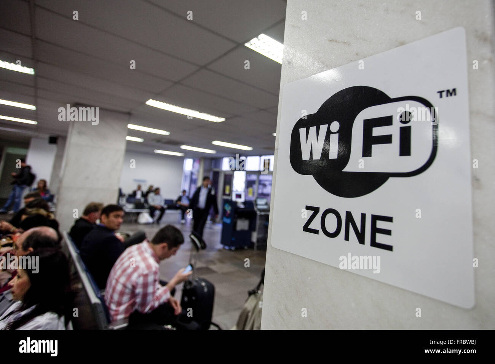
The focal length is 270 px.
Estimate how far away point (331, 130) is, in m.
0.949
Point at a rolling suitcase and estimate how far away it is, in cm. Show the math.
Position in the image: (198, 291)
Edge pixels: (193, 232), (202, 329)
Size in pixels = √((202 − 193)² + (329 − 232)²) = 97 px
Actual size ≈ 90.3 cm
Distance = focal length × actual size / size in pixels = 270 × 90.3 / 97 = 251.4 cm
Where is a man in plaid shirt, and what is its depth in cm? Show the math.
Position in the image: (144, 280)
Edge pixels: (130, 326), (170, 225)
Size in pixels = √((170 − 130)² + (326 − 225)²) = 109 px
Actual size ≈ 82.1 cm
Distance = focal length × actual size / size in pixels = 270 × 82.1 / 109 = 203.4 cm
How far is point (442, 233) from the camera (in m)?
0.778
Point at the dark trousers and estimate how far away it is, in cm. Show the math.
Position in the image: (161, 319)
Edge pixels: (128, 319), (198, 324)
Size in pixels = √((198 − 128)² + (324 − 319)²) = 70 px
Actual size ≈ 54.5 cm
Distance = focal length × actual size / size in pixels = 270 × 54.5 / 70 = 210.2 cm
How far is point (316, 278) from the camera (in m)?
0.931
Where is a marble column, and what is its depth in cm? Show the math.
Position in the image: (91, 165)
Edge pixels: (63, 230), (113, 111)
Size in pixels = √((113 − 63)² + (230 − 111)²) = 129 px
Actual size ≈ 224.1 cm
Distance = focal length × actual size / size in pixels = 270 × 224.1 / 129 = 469.0 cm
